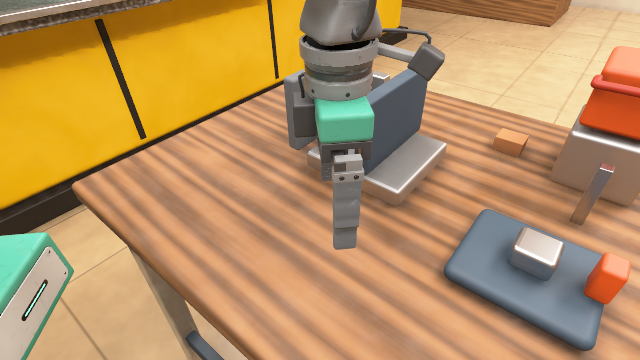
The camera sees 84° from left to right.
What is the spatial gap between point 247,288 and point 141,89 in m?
1.94

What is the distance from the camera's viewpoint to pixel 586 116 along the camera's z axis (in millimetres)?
635

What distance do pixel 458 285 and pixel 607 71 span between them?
432mm

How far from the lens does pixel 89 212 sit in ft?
6.43

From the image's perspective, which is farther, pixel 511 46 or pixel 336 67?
pixel 511 46

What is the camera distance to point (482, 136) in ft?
2.88

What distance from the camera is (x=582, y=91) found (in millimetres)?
3008

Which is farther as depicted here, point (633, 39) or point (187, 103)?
point (633, 39)

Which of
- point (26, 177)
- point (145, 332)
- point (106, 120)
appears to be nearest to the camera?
point (145, 332)

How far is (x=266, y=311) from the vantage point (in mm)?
515

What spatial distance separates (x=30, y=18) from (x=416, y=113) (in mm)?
1577

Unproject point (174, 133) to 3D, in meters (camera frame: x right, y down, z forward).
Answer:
(-0.966, -0.309, 2.362)

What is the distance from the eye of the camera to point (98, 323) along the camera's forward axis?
143.3 centimetres

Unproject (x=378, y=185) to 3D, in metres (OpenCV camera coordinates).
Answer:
(0.112, 0.011, 0.680)

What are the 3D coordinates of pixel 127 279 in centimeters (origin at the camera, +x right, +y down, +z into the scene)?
(-86.6, 44.7, 159.9)

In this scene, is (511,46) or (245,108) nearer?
(245,108)

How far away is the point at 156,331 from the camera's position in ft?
4.59

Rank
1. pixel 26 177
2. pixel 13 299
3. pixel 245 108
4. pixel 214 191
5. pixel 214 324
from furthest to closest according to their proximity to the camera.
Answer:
pixel 26 177
pixel 245 108
pixel 214 191
pixel 214 324
pixel 13 299

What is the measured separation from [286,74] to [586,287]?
279.3cm

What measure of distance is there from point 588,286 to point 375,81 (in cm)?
55.4

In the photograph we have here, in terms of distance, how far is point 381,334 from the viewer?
483 millimetres

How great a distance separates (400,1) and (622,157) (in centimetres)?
389.3

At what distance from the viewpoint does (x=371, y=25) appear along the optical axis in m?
0.28
